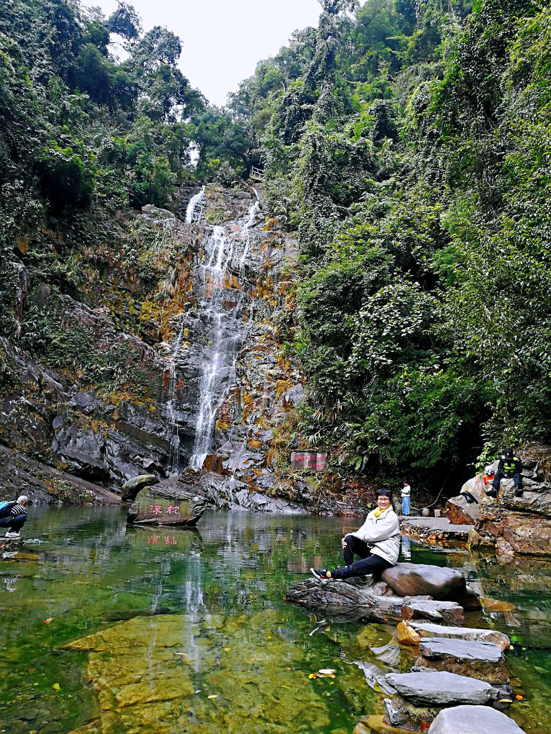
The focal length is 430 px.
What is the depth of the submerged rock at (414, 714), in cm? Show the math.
Edges: (383, 701), (435, 717)
Actual size ≈ 27.0 cm
Size in the image = √((435 − 383)² + (717 − 701)²) = 54 px
Depth = focal length × actual size / size in the image = 430 × 27.0 / 54 = 215.0 cm
